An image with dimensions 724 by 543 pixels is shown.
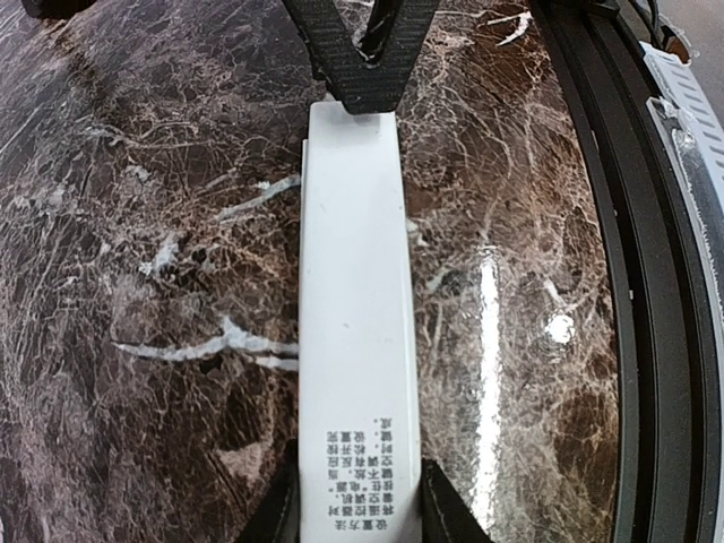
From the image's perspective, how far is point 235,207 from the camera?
141 millimetres

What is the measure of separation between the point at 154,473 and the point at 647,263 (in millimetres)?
200

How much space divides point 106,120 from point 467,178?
18.1 cm

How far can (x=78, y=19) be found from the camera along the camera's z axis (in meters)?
0.222

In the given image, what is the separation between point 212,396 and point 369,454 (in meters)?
0.059

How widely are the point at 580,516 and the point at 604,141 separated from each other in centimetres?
16.0

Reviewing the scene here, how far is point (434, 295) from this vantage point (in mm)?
126

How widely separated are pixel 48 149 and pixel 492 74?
240mm

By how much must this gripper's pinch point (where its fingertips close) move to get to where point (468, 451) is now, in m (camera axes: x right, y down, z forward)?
(0.033, 0.001, 0.014)

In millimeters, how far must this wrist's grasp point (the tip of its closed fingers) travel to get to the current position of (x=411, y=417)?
24

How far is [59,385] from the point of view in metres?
0.116

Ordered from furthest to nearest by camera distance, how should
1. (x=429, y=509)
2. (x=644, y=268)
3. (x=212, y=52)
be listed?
(x=212, y=52), (x=644, y=268), (x=429, y=509)

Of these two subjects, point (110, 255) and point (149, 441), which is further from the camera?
point (110, 255)

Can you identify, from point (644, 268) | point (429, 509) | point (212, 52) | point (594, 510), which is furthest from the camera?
point (212, 52)

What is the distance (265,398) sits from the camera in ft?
0.377

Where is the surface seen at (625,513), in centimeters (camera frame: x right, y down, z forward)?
(9.5, 8.3, 9.4)

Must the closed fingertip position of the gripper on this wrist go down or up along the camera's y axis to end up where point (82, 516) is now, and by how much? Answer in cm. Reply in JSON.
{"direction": "down", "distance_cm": 3.4}

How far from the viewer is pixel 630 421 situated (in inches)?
4.17

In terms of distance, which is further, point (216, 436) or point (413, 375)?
point (216, 436)

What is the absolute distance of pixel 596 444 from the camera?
0.104 metres

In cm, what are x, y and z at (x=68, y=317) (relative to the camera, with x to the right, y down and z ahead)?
(-11.3, 1.8, 12.6)

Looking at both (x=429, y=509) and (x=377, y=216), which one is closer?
(x=429, y=509)

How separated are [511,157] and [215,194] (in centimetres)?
12.1

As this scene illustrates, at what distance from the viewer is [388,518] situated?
0.076m

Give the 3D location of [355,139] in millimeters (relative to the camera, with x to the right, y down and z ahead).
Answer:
(1, -41, 116)

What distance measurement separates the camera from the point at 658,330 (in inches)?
4.60

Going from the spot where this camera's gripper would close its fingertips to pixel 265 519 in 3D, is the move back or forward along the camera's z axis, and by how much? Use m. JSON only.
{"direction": "back", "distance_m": 0.027}
